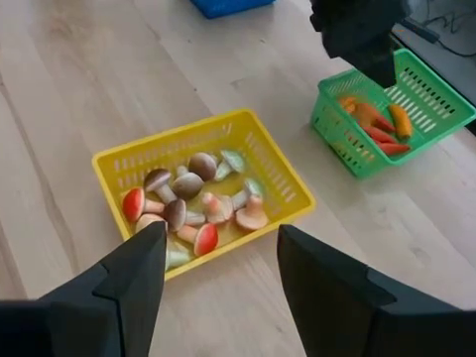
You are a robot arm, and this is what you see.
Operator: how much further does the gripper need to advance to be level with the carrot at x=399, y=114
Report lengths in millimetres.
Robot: About 297 millimetres.
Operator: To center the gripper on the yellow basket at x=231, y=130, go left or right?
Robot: Right.
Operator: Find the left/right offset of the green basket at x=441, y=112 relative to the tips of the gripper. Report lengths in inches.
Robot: 10.8 inches right.
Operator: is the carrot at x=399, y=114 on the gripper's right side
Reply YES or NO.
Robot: YES.
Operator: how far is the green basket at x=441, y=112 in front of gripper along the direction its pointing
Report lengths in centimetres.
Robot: About 27.9 centimetres.
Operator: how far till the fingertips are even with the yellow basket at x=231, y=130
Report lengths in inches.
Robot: About 8.3 inches.
